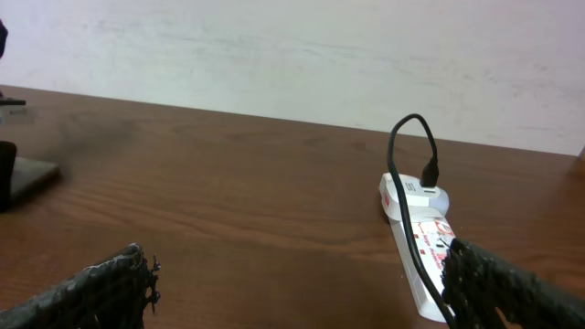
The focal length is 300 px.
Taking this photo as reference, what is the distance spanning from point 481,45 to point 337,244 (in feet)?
1.511

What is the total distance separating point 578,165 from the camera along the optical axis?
1.684ft

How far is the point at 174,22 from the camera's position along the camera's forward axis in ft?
1.769

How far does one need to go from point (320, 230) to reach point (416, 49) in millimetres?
393

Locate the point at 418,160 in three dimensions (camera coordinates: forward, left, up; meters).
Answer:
(0.490, -0.213, 0.005)

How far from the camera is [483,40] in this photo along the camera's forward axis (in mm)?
519

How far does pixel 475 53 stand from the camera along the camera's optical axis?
530 mm

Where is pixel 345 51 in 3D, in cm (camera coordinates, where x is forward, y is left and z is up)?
(54.3, -10.2, 20.5)

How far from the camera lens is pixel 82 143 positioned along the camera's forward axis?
46.9 centimetres

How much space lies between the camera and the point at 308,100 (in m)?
0.595

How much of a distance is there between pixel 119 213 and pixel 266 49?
1.228 feet

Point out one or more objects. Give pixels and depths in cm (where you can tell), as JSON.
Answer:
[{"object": "socket", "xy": [425, 247], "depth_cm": 29.1}, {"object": "cable", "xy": [408, 229]}, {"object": "pale wall", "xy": [292, 55], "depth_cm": 55.3}]

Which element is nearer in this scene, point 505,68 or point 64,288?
point 64,288

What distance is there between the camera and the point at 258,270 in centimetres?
28.9

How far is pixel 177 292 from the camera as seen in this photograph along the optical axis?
0.261 meters

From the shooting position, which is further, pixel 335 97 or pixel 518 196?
pixel 335 97

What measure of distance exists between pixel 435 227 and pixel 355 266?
0.323 feet

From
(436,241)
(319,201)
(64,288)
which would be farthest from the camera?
(319,201)
